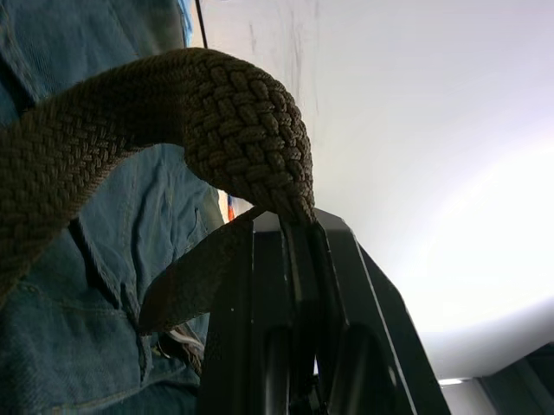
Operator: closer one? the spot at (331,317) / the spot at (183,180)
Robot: The spot at (331,317).
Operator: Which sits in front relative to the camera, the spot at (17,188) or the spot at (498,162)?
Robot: The spot at (17,188).
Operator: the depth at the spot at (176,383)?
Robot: 25.4 centimeters.
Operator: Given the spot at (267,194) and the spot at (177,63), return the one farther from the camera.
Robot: The spot at (177,63).
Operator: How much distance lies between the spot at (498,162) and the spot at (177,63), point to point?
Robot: 115.3 centimeters.
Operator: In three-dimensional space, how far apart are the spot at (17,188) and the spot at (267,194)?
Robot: 8.4 centimeters.
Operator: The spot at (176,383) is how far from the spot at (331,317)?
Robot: 24.2 centimeters.
